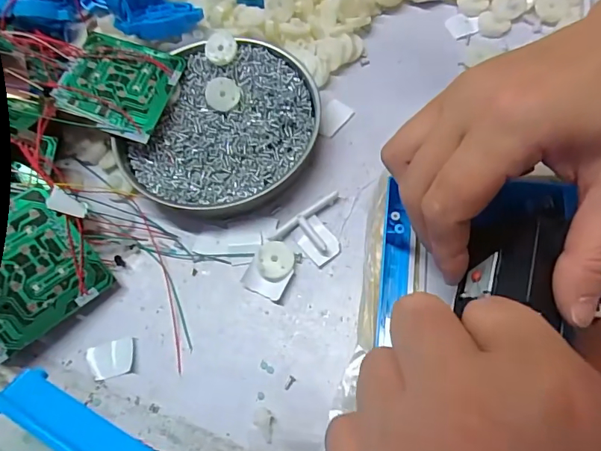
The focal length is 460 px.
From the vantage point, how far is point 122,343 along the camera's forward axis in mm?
268

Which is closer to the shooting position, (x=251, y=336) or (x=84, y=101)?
(x=251, y=336)

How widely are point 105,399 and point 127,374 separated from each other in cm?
1.7

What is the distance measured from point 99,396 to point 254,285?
0.345 ft

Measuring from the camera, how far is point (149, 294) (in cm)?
27.9

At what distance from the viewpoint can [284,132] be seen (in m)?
0.313

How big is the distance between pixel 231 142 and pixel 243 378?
155 mm

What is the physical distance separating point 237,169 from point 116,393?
0.154 metres

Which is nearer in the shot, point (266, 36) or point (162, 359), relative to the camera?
point (162, 359)

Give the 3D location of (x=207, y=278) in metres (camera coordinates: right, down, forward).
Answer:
(-0.057, 0.033, 0.279)

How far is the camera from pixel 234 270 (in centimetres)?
27.9

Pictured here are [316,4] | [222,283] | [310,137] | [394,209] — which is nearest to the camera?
[394,209]

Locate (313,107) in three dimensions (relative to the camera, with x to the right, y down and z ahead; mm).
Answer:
(9, -80, 310)

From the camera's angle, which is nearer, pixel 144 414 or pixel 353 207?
pixel 144 414

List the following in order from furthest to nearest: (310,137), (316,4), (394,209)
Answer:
(316,4)
(310,137)
(394,209)

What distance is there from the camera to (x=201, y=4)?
35.0cm

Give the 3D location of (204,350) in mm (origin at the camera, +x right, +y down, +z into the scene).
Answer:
(-55, 72, 261)

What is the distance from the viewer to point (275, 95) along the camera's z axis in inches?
12.44

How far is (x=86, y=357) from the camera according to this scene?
0.266 meters

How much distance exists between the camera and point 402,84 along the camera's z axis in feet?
1.067

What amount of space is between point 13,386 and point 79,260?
7.8 cm

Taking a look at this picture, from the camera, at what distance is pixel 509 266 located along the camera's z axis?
19.6 centimetres

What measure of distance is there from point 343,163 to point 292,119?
1.83 inches
